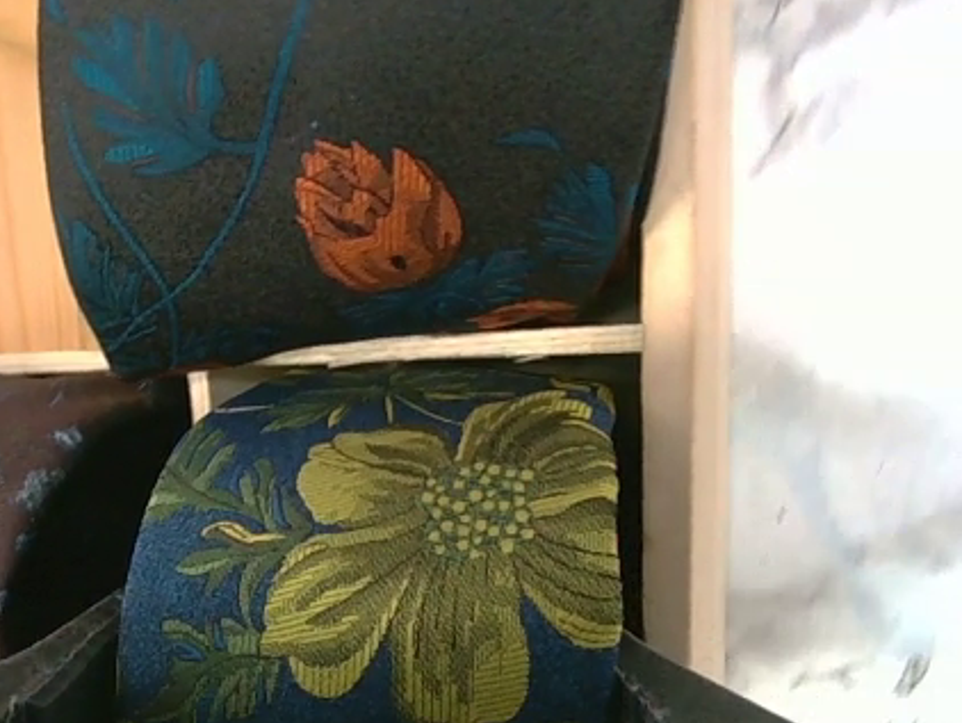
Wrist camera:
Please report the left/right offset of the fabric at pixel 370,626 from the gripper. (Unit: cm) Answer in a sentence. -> I'd say 0.4 centimeters right.
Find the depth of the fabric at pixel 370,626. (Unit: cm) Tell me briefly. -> Depth: 9.9 centimeters.
